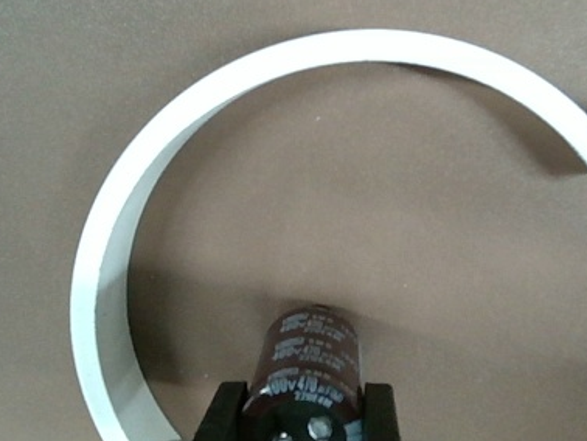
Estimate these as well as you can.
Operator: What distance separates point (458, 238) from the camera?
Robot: 6.8 inches
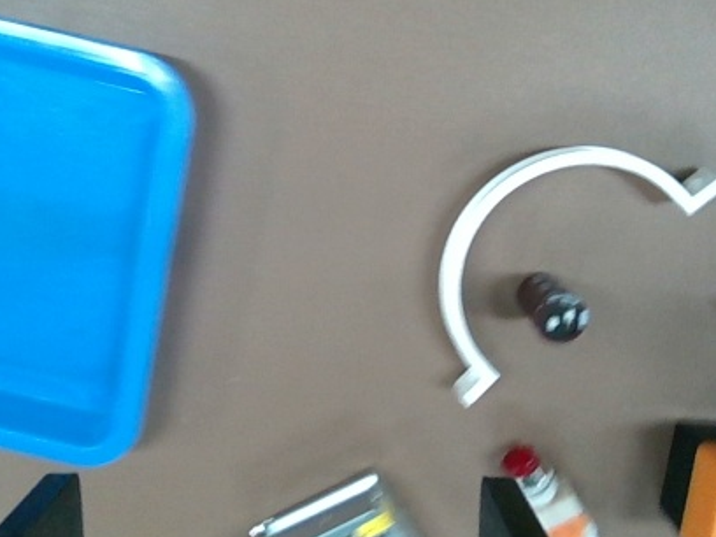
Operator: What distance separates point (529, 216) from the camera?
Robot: 16.6 inches
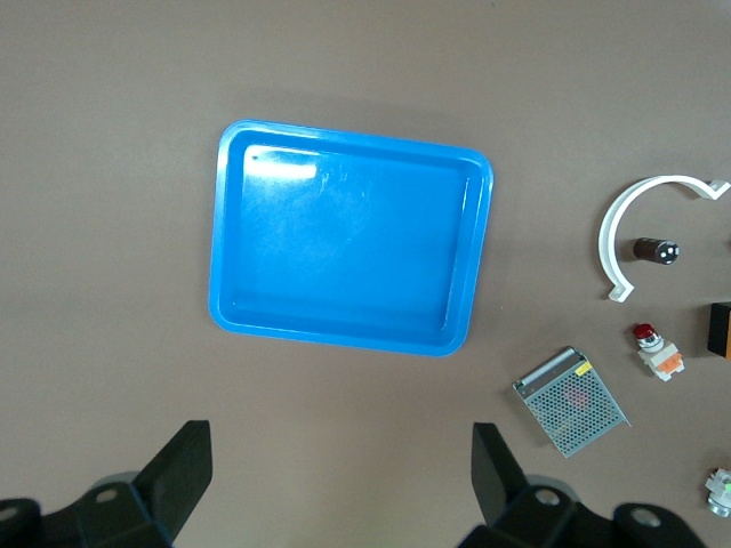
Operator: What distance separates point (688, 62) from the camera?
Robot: 21.7 inches
